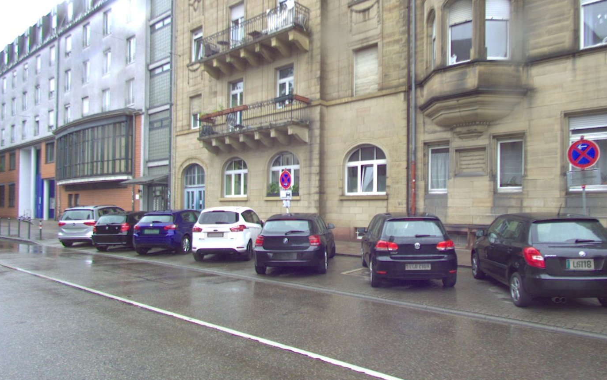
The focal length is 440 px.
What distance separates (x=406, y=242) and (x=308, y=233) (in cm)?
251

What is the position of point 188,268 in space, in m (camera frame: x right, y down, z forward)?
(-3.19, 2.10, 12.24)

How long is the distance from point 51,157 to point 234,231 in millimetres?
33670

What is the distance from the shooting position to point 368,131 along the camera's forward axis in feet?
53.9

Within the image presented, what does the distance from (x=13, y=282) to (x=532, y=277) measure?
32.5 ft

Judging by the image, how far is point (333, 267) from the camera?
11.7 metres

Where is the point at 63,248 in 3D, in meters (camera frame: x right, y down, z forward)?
(-9.92, 2.35, 18.52)

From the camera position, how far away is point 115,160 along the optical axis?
29.2m

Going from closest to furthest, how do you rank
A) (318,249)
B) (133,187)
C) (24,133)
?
(318,249) → (133,187) → (24,133)

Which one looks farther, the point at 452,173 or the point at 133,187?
the point at 133,187

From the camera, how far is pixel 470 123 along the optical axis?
44.3ft

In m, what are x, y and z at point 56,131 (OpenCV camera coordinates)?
(-19.29, -4.45, 35.19)

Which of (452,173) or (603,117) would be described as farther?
(452,173)

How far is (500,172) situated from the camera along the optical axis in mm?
13387

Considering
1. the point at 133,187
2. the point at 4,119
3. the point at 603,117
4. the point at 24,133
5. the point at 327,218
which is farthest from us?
the point at 4,119

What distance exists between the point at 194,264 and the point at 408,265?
6765 millimetres

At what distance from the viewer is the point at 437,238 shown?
8172 mm

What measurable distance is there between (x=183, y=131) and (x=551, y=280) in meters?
21.5

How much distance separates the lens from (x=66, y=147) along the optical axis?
34.3m

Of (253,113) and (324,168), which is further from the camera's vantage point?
(253,113)

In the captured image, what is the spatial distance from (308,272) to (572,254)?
5.71m

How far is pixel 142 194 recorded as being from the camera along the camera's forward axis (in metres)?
27.9

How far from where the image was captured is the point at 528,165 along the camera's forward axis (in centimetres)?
1260
